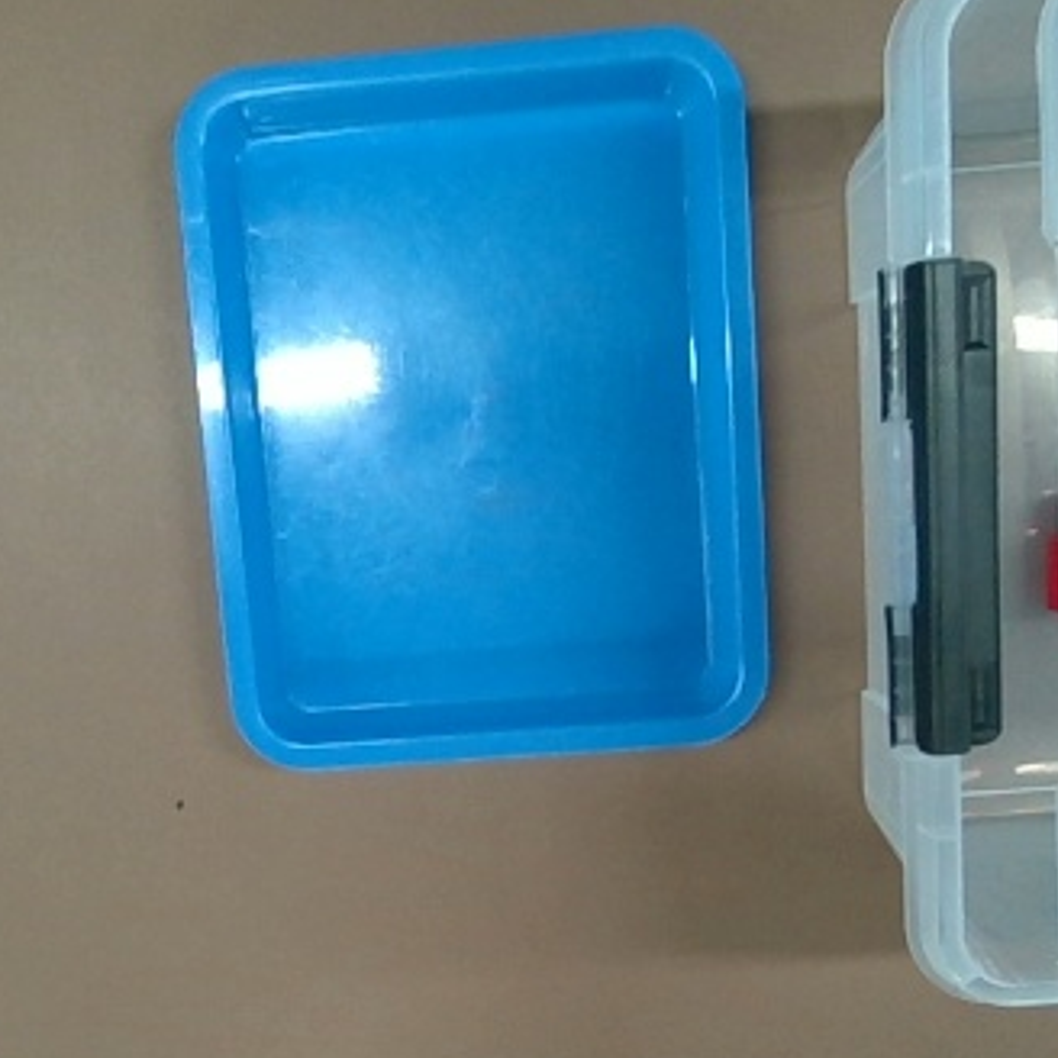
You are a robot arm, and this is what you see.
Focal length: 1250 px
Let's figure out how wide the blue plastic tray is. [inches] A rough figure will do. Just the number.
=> 10
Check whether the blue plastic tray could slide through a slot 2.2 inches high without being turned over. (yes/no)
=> yes
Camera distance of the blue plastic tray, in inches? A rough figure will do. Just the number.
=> 24
